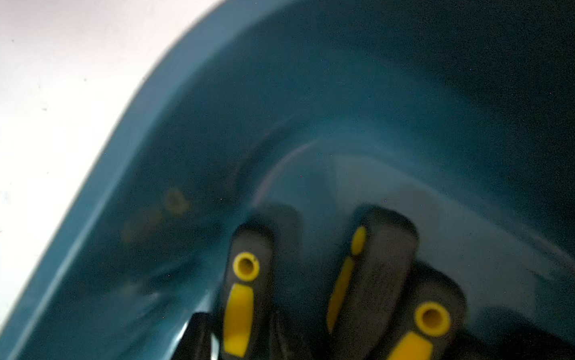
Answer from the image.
Estimate the camera's range to the point at [363, 308].
Answer: Estimated at 9.2 cm.
Let me know the depth of the point at [321, 294].
Answer: The camera is 10.3 cm from the point at [321, 294].
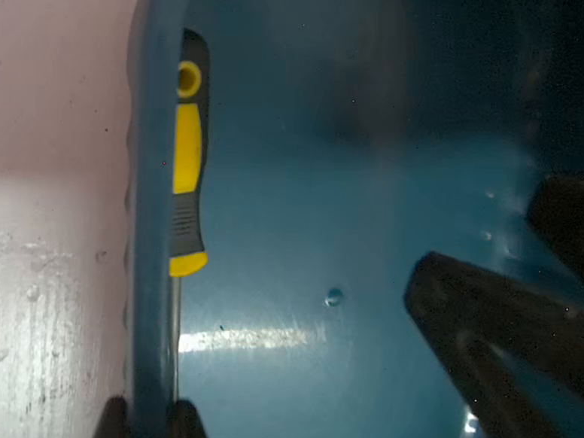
Estimate the camera's range to the point at [30, 393].
Answer: Estimated at 14.0 cm.
Let me know the depth of the point at [448, 138].
Answer: The camera is 18.2 cm from the point at [448, 138].
